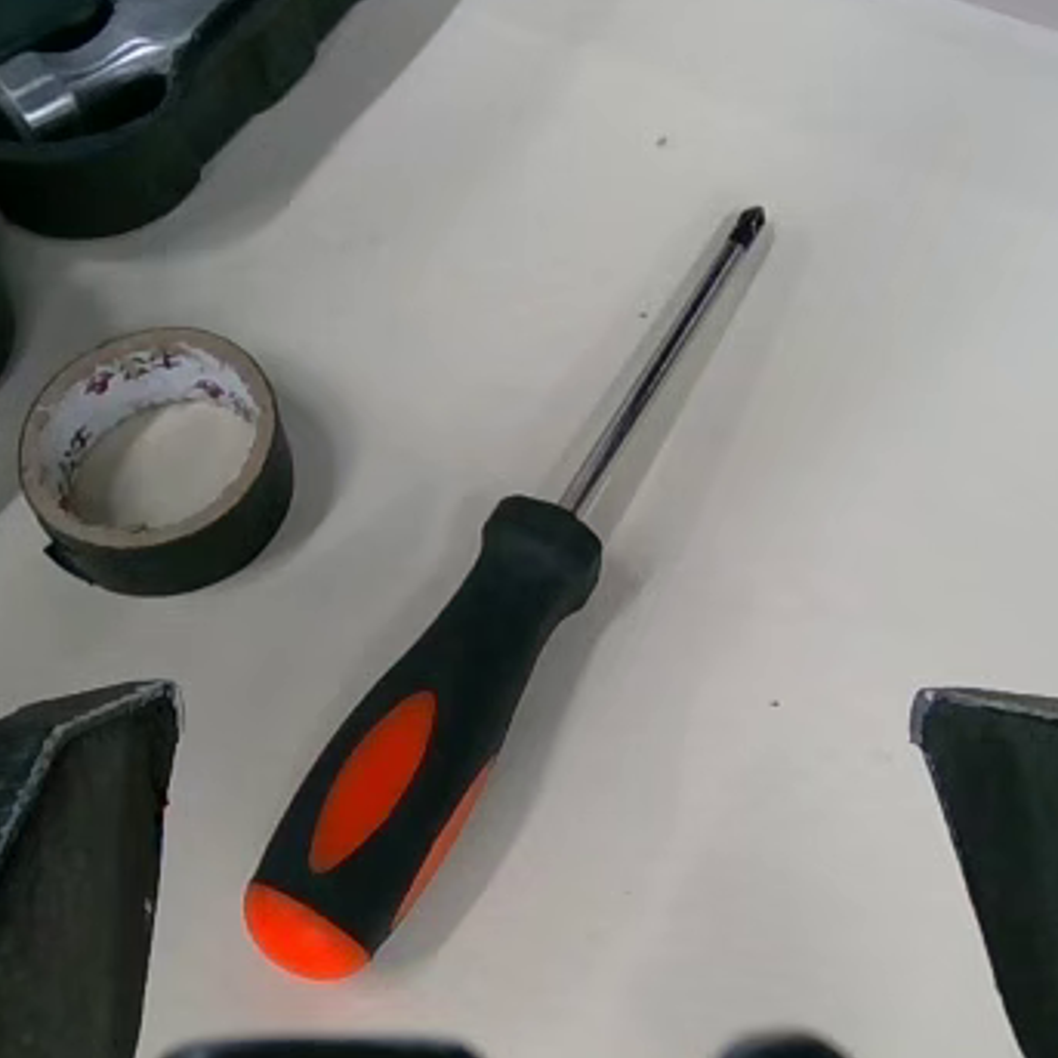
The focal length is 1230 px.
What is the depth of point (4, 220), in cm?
26.4
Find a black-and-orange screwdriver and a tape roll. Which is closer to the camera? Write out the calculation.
Black-and-orange screwdriver: pixel (374, 818), depth ~ 19.6 cm
Tape roll: pixel (155, 445), depth ~ 24.2 cm
Compare the depths: 19.6 < 24.2
Closer to the camera: black-and-orange screwdriver
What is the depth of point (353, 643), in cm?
22.6
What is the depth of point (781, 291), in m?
0.26
